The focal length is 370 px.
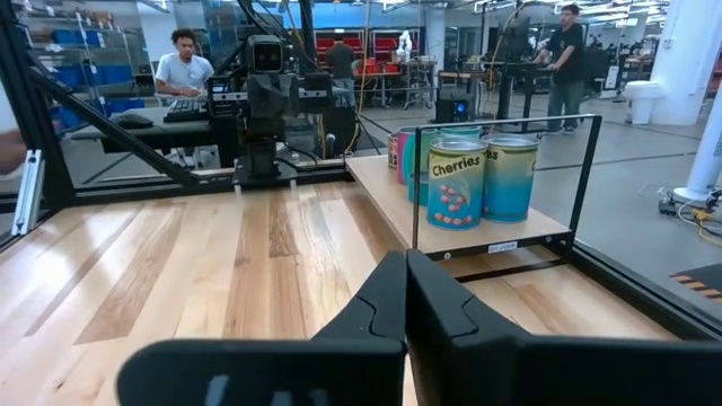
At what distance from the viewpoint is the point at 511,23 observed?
4247 mm

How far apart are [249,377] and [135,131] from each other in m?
1.275

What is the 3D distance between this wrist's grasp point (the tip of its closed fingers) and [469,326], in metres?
0.048

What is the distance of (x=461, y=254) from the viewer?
40.6 centimetres

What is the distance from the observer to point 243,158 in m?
0.865

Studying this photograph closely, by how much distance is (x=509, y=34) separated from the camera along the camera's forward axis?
4331mm

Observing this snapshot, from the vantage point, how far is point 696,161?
2.770 m

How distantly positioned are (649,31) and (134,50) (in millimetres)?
6230

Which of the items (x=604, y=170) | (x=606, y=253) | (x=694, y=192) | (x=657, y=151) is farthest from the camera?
(x=657, y=151)

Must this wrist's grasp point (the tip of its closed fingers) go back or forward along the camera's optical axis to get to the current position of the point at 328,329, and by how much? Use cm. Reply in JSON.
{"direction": "back", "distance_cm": 4.9}

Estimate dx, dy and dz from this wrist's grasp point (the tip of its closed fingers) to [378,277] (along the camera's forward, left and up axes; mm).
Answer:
(-27, 8, 2)

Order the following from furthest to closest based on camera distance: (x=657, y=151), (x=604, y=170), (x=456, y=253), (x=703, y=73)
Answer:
(x=703, y=73) > (x=657, y=151) > (x=604, y=170) > (x=456, y=253)

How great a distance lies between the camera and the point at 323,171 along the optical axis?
77.6 cm

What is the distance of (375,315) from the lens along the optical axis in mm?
65

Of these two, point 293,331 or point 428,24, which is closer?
point 293,331

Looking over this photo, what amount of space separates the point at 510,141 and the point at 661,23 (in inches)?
226.28

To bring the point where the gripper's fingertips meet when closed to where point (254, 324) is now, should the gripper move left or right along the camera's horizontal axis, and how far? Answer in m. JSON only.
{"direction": "left", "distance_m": 0.124}

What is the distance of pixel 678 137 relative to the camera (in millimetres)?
4338

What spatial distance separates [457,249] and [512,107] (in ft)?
15.666

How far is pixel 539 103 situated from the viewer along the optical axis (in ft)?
16.015

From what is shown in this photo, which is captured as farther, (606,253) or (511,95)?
(511,95)

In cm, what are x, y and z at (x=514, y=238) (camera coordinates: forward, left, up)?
(41.7, -17.0, -3.9)

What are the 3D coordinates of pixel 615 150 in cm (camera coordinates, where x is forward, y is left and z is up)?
(390.2, -269.1, 59.2)

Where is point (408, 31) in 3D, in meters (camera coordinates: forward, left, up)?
(4.605, -0.525, 2.222)

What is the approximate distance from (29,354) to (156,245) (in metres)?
0.209

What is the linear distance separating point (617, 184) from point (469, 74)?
7.303 ft

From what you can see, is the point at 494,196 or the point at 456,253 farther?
the point at 494,196
